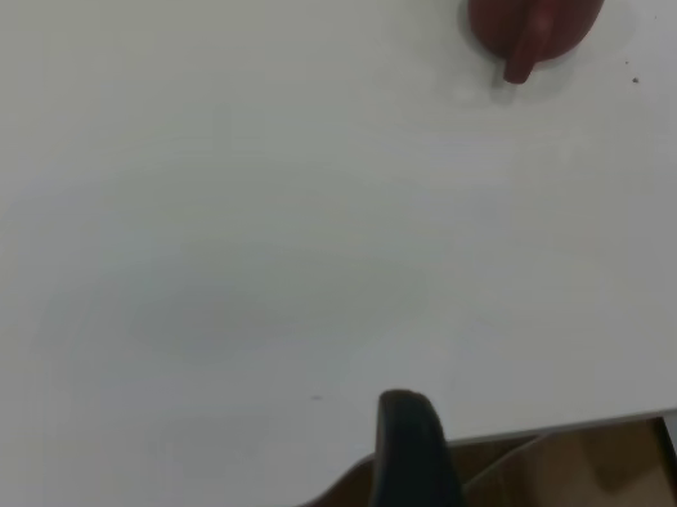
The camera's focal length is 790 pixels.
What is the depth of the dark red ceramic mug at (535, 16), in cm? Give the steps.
True size ≈ 8.7 cm
Opposite edges: (469, 16), (596, 16)
Size in pixels = 596 − 469 = 127 px
Distance = focal length × true size ÷ size in pixels = 790 × 8.7 ÷ 127 = 54.1 cm
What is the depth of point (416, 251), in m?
0.511
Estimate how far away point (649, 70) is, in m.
0.578
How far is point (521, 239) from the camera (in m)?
0.515
